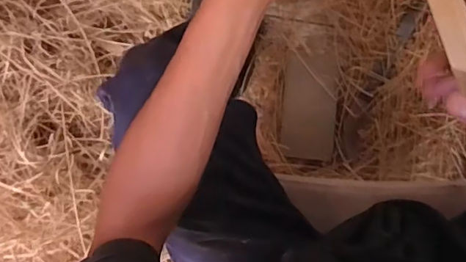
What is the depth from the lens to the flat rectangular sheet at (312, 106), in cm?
94.5
